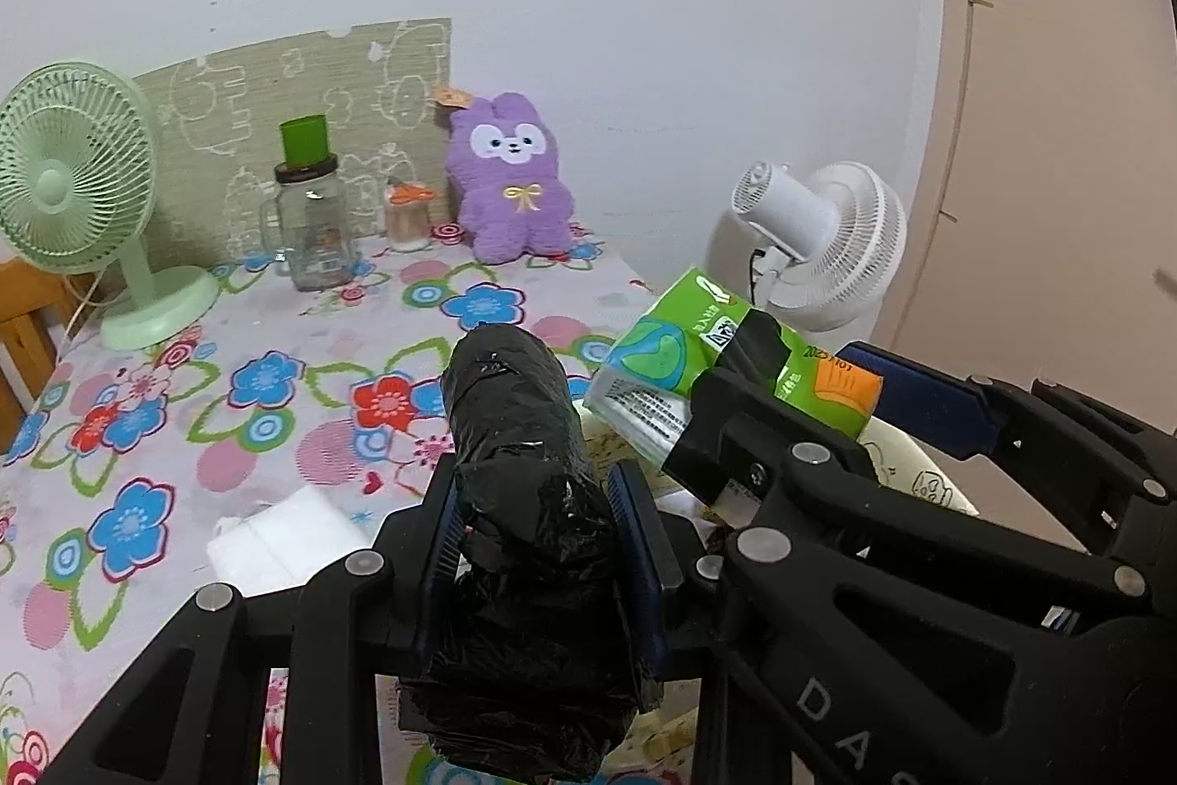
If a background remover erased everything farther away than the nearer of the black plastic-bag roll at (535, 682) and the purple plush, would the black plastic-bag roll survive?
yes

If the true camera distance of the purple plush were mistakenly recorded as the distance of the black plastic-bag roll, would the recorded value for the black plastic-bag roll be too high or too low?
too high

